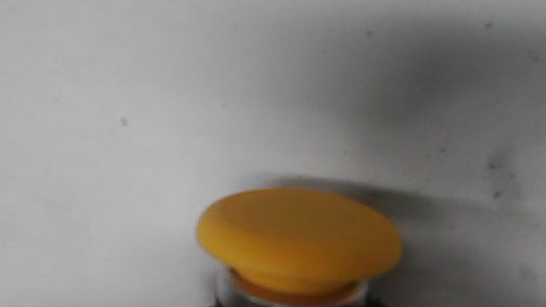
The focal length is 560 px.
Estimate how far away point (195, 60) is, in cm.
13.6
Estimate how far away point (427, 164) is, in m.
0.13
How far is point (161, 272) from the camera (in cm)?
14.7
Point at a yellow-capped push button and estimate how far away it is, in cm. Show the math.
Pixel: (295, 240)
Edges: (199, 241), (400, 241)
Size in the image = 400 - 199 = 201 px
Physical size ≈ 3.8 cm
Distance = focal length * physical size / size in the image = 560 * 3.8 / 201 = 10.6 cm
